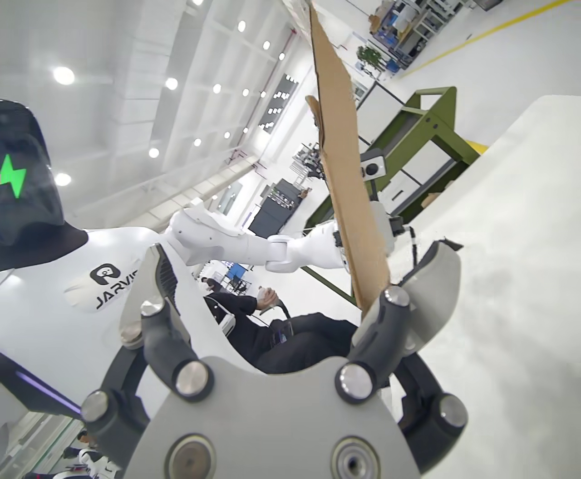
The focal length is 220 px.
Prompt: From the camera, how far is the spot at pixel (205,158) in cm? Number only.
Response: 605

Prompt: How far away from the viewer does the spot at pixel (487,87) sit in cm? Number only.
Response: 174

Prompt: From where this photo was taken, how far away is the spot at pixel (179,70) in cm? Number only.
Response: 402

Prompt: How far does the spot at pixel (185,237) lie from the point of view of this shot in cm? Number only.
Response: 50

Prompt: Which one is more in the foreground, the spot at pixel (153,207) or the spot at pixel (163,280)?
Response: spot at pixel (163,280)

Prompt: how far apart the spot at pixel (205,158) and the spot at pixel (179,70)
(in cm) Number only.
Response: 227

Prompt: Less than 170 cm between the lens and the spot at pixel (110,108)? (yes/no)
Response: no

